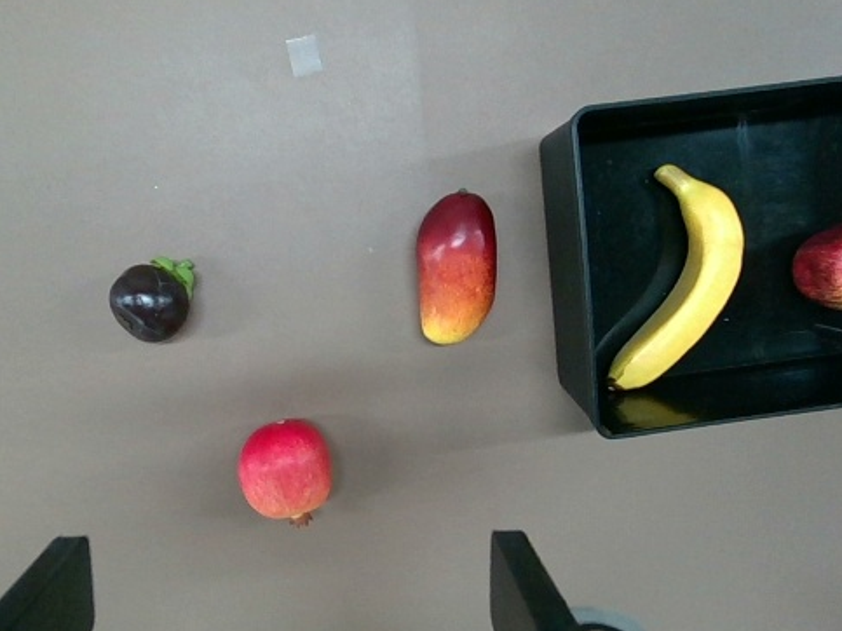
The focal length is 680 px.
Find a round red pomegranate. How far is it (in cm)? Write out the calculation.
Pixel: (285, 469)
Opposite edges: (284, 420), (284, 518)
Span in pixels = 518 - 420 = 98 px
True span ≈ 7.8 cm
Distance from the camera = focal length · true span / span in pixels = 680 · 7.8 / 98 = 54.1 cm
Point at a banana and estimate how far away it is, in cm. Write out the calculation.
Pixel: (699, 295)
Opposite edges: (662, 372), (706, 183)
Span in pixels = √((706 - 662)² + (372 - 183)²) = 194 px
True span ≈ 15.9 cm
Distance from the camera = focal length · true span / span in pixels = 680 · 15.9 / 194 = 55.7 cm
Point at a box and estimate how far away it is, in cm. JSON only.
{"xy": [795, 150], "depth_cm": 57.2}
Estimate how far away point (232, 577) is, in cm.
60.6
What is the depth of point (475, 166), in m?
0.565
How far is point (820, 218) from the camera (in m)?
0.582
